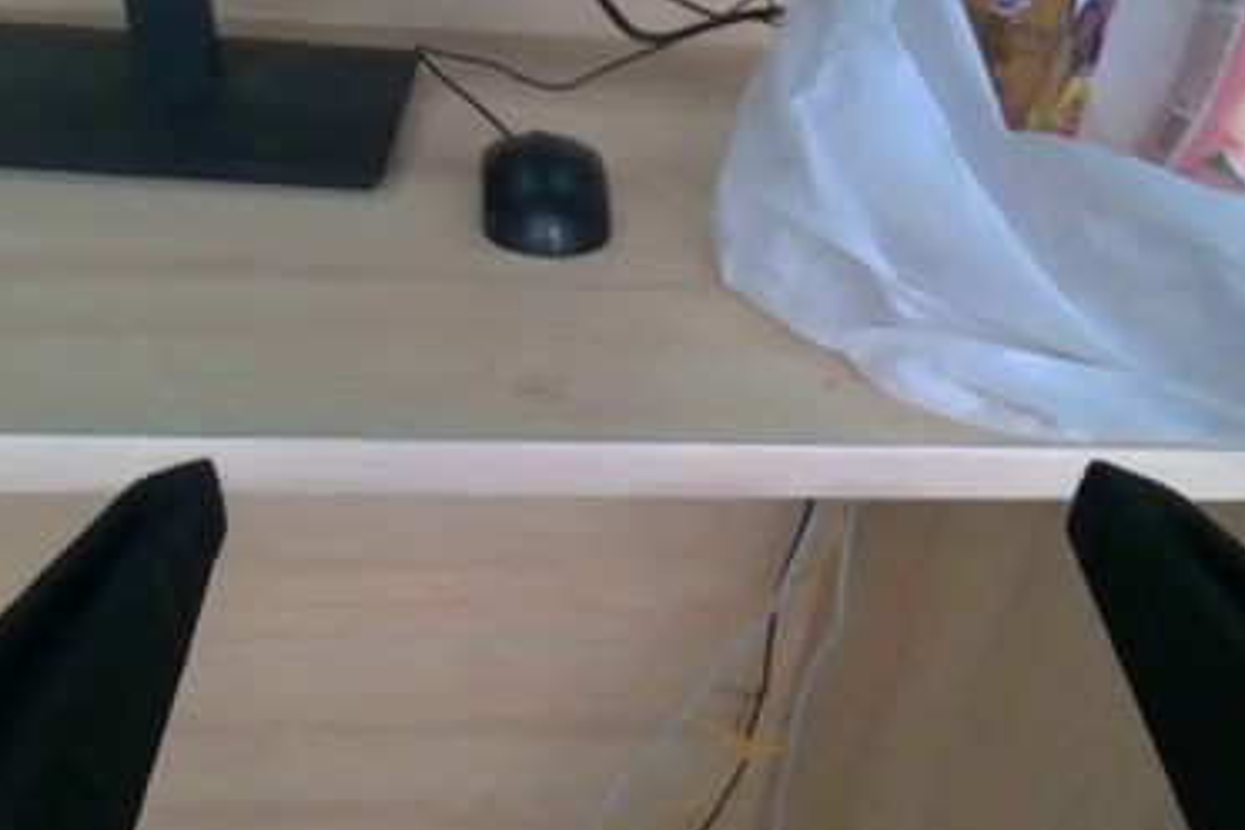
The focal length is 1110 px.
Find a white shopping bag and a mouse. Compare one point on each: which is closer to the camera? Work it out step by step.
White shopping bag: pixel (1079, 299), depth: about 31.7 cm
Mouse: pixel (543, 169), depth: about 42.8 cm
Comparison: 31.7 < 42.8
Closer to the camera: white shopping bag
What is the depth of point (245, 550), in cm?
90.2
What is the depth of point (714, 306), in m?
0.40
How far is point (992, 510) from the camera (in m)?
0.69
